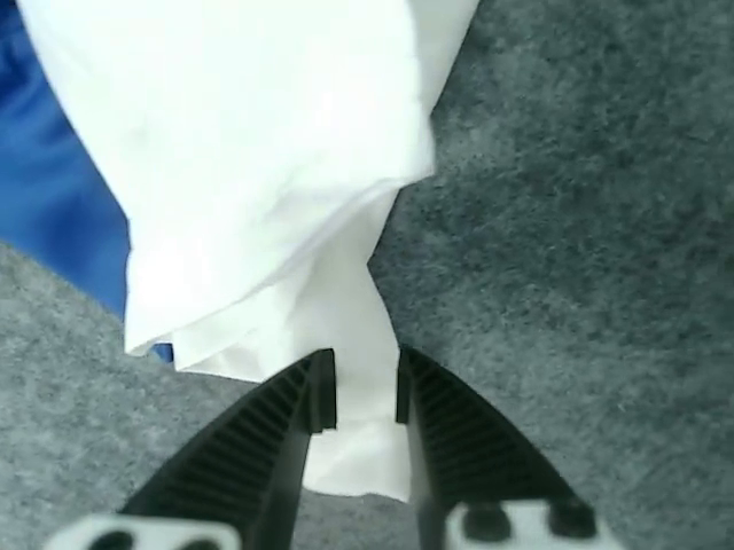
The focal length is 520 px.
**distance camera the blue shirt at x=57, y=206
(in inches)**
5.6 in.

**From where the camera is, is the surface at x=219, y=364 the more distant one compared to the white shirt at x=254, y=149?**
Yep.

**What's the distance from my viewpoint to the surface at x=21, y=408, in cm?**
17.5 cm.

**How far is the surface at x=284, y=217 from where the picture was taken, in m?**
0.097 m.

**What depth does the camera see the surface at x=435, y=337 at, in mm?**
165 mm.

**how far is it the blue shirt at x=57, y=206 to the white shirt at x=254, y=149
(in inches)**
3.2 in.

